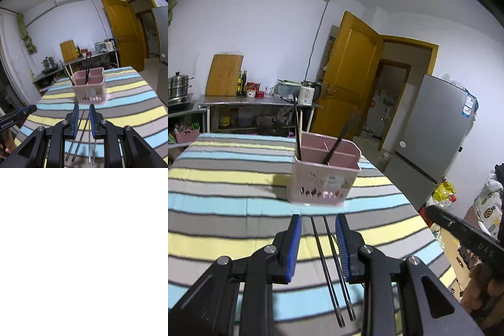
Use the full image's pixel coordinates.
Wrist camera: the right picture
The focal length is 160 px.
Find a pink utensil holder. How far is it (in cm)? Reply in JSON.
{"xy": [324, 178], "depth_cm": 33.5}
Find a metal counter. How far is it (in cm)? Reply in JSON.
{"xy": [257, 102], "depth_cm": 114.2}
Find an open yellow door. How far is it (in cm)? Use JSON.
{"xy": [353, 77], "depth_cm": 163.4}
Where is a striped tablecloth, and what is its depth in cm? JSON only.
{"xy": [216, 201], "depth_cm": 29.3}
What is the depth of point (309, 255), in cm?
26.3
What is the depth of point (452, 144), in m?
0.853
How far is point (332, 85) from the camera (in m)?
1.550
